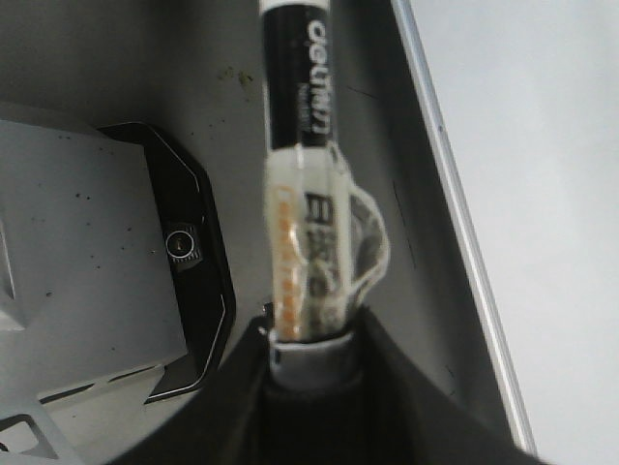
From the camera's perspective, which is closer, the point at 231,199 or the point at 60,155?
the point at 60,155

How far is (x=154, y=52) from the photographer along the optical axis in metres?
1.060

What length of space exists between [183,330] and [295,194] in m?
0.786

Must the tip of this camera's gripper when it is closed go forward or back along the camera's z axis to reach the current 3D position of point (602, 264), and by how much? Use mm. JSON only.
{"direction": "forward", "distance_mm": 205}

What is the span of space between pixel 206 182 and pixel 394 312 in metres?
0.498

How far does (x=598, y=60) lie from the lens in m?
0.305

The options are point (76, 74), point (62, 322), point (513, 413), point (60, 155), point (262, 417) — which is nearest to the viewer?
point (262, 417)

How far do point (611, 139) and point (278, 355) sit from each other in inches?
11.82

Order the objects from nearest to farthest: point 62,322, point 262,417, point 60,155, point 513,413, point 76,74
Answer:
point 262,417
point 513,413
point 62,322
point 60,155
point 76,74

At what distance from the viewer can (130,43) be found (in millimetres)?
1054

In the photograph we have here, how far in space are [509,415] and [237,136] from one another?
2.702ft

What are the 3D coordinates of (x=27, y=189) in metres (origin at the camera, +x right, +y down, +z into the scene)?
(-0.309, -0.035, 0.533)

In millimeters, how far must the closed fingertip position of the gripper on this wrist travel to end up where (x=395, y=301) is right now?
973

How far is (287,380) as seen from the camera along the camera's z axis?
0.094 meters

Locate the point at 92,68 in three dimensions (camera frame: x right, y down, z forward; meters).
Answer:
(-0.461, -0.329, 1.034)

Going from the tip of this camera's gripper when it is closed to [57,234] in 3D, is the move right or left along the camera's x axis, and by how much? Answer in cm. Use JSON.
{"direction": "left", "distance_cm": 29.5}

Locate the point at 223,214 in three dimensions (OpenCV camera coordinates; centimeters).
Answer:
(-18.1, -1.5, 104.4)

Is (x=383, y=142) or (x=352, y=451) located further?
(x=383, y=142)

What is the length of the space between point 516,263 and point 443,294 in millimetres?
731

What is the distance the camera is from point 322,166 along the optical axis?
0.322 feet

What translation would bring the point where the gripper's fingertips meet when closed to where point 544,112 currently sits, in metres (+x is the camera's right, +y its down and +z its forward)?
(0.163, -0.108, 0.220)

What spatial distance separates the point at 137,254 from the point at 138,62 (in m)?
0.523

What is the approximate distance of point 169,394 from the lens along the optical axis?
89.2 centimetres

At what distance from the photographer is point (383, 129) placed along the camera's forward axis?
1104mm

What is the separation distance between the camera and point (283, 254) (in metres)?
0.099

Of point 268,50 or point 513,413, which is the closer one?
point 268,50

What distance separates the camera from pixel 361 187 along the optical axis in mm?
1083
